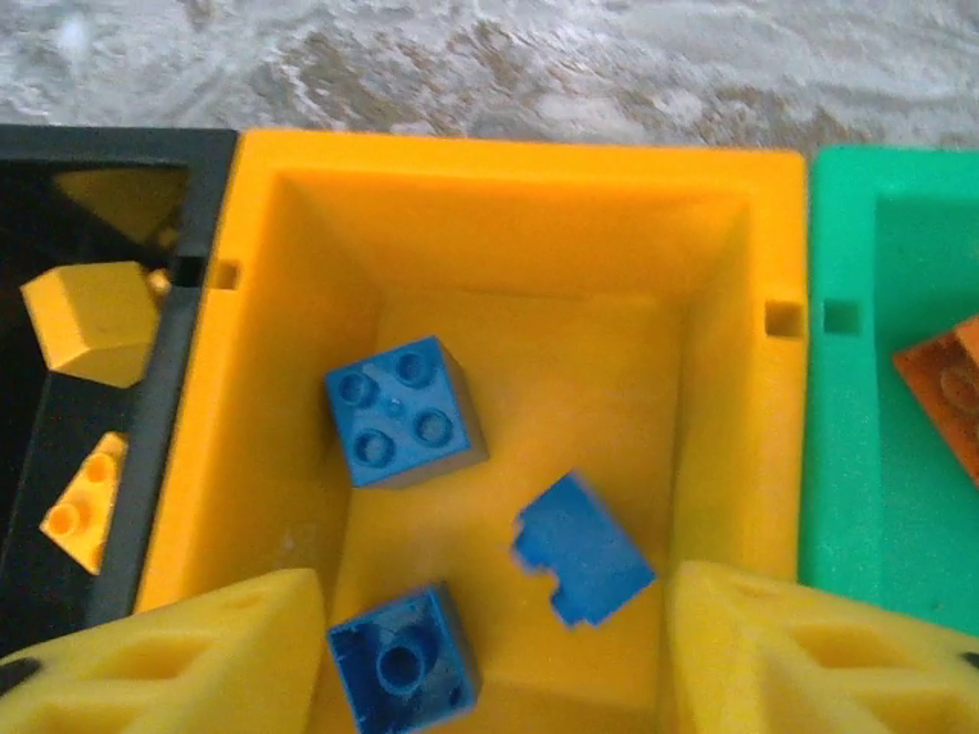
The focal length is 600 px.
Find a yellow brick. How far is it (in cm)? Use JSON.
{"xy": [94, 312], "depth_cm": 18.4}
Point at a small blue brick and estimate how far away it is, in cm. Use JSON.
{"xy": [572, 539], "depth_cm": 15.2}
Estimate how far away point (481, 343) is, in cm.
19.4
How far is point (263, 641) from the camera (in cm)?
7.2
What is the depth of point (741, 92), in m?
0.20
